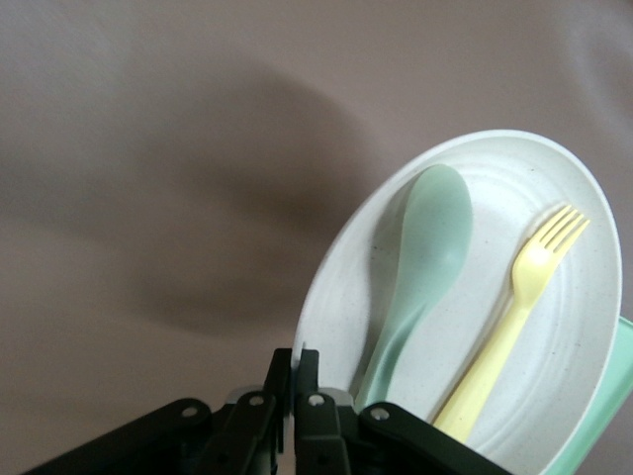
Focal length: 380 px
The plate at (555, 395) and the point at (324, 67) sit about 10.3 inches from each other.
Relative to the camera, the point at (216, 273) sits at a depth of 11.5 inches.
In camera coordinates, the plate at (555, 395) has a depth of 9.0 inches.
